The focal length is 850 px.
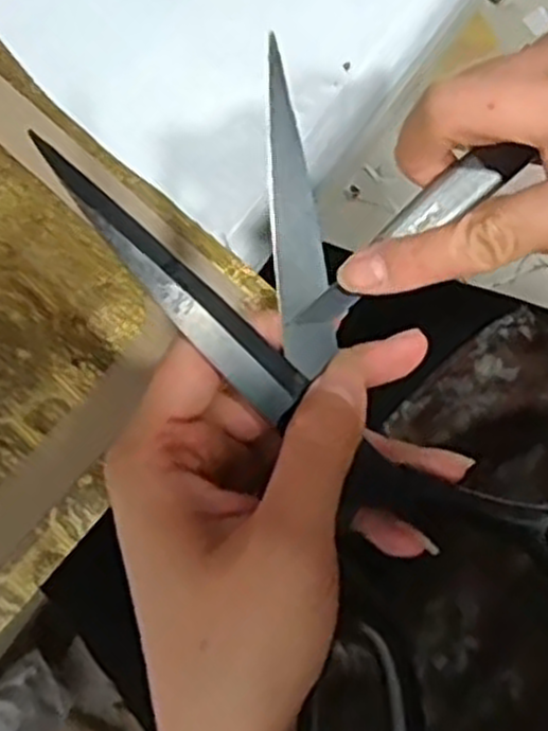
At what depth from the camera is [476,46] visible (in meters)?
1.132

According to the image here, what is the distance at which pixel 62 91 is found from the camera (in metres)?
0.419

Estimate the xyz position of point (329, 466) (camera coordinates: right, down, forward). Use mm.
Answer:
(15, 26, 245)

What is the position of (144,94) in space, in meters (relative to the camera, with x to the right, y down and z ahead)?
(-0.067, -0.139, 0.419)

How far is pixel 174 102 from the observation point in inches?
16.46

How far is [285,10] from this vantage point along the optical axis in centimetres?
42.5

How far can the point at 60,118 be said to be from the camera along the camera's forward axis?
41.7cm

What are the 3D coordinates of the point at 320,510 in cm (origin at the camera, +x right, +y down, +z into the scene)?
(1.3, 3.7, 24.0)

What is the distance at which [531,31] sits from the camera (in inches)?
45.38

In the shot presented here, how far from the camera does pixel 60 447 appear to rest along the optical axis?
1.337 feet

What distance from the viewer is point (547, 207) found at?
237 mm

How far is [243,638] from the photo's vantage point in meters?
0.235

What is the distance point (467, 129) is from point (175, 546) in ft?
0.468
